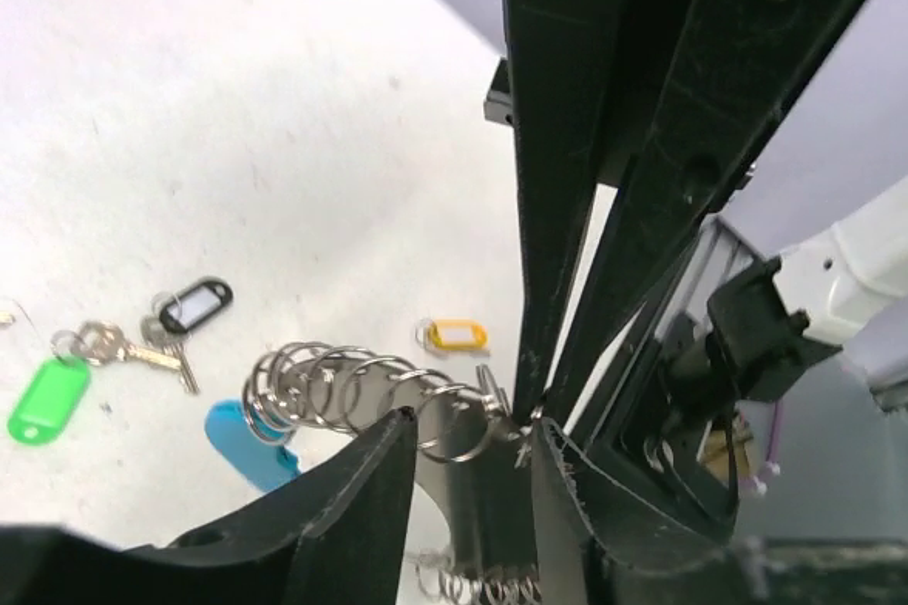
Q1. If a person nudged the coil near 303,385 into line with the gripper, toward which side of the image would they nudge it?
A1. Right.

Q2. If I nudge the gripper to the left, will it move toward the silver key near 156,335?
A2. Yep.

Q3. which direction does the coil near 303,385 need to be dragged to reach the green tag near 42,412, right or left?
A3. Left.

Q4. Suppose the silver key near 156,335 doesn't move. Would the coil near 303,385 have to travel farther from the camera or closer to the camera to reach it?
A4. Farther.

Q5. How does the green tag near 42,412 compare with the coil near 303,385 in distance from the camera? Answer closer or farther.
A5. Farther.

